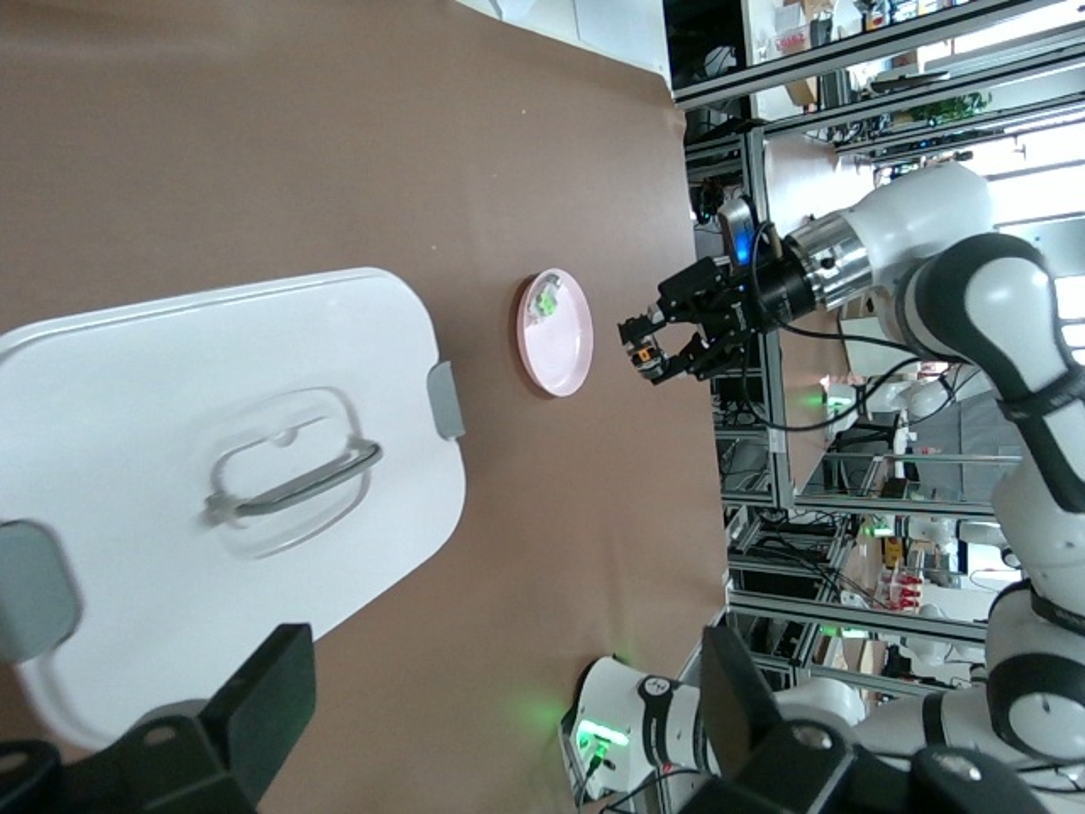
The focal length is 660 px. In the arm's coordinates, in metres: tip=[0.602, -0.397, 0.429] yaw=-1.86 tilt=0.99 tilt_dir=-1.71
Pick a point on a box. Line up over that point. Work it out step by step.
Box: at (202, 475)
Going straight down, the gripper lands at: (59, 563)
Offset right in the picture ≈ 0.071 m
Offset up in the picture ≈ 0.039 m
Picture right, in the arm's axes = (cos(yaw), sin(yaw)) = (cos(-1.86), sin(-1.86)) = (-0.285, -0.958)
Picture up, in the arm's axes = (-sin(yaw), cos(yaw)) = (0.958, -0.285)
Move = offset right × picture right + offset up × picture up = 0.071 × (-0.285, -0.958) + 0.039 × (0.958, -0.285) = (0.017, -0.079) m
Goal = tip + move = (0.602, -0.397) + (0.017, -0.079) = (0.619, -0.476) m
Length of the move = √(0.017² + (-0.079)²) = 0.081 m
Lined up before the move (within 0.02 m)? 0.081 ≥ 0.02, so no
